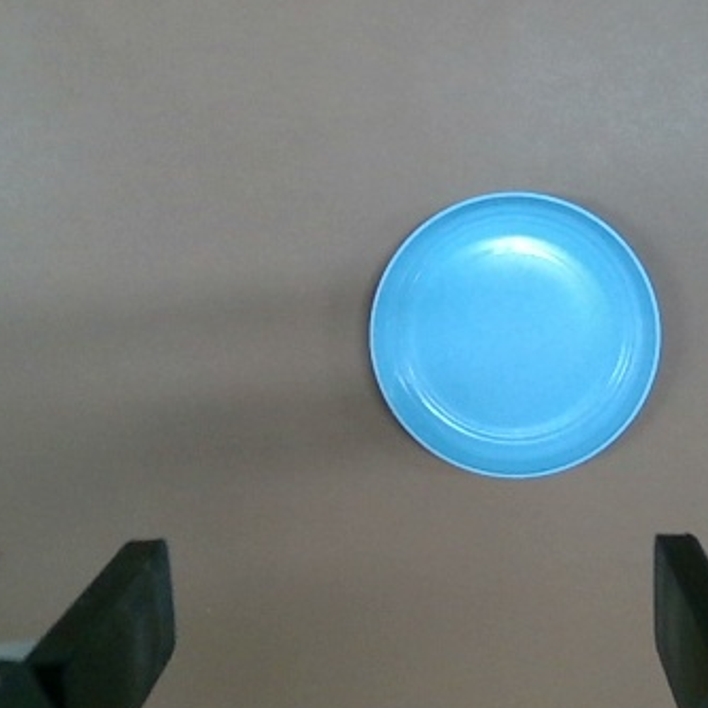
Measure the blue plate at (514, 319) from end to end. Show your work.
True size ≈ 19.8 cm
Endpoints: (369, 334), (660, 334)
Size in the image = 660 - 369 = 291 px
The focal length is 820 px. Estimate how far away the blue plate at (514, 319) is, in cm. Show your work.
Distance = focal length * true size / size in the image = 820 * 19.8 / 291 = 55.8 cm
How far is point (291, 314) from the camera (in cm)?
58.7
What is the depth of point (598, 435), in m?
0.567
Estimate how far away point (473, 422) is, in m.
0.578
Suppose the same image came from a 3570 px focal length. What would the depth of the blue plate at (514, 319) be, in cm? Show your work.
Distance = focal length * true size / size in the image = 3570 * 19.8 / 291 = 242.9 cm
